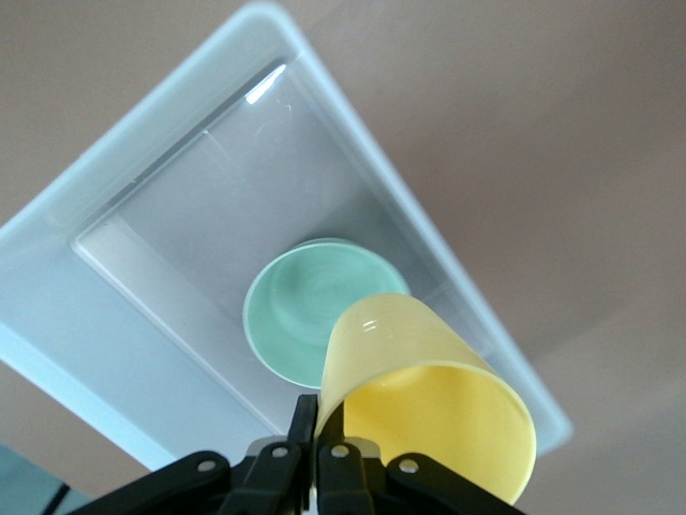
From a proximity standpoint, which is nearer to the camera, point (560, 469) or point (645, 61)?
point (645, 61)

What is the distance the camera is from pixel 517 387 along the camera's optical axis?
12.03 inches

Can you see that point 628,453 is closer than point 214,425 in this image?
No

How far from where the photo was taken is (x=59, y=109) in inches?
11.04

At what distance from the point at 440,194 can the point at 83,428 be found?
38.8cm

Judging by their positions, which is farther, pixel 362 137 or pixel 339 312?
pixel 339 312

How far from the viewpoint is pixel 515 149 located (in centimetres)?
30.4

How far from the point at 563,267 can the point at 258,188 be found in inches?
10.00

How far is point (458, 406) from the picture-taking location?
194mm

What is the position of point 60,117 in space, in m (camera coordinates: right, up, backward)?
(-0.196, 0.099, -0.282)

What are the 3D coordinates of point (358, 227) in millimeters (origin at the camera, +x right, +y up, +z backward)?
(9, 26, -321)

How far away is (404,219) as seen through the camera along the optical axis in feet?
1.050

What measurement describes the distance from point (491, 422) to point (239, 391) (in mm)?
266

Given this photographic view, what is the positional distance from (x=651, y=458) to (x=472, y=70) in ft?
1.436

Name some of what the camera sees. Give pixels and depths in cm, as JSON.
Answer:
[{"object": "cup", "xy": [430, 408], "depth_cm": 20.6}, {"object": "teal-green bowl", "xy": [311, 307], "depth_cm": 34.6}]

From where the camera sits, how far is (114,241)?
1.041ft

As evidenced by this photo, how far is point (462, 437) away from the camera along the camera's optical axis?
0.182 metres

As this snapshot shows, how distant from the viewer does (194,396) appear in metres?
0.360
